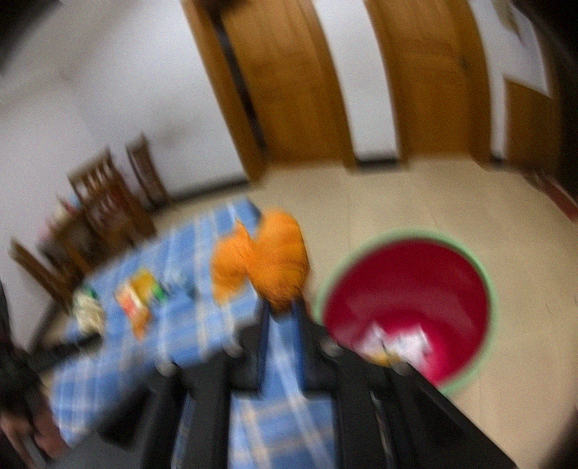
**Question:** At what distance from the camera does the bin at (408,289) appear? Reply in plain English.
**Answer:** 0.353 m from the camera.

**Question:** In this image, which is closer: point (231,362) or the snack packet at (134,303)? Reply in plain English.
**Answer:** That would be point (231,362).

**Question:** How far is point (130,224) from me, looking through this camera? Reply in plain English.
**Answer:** Roughly 1.400 m from the viewpoint.

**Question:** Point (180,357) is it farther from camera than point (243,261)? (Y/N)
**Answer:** Y

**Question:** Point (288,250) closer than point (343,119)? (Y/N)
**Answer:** Y

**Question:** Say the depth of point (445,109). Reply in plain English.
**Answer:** It's roughly 1.271 m from the lens.

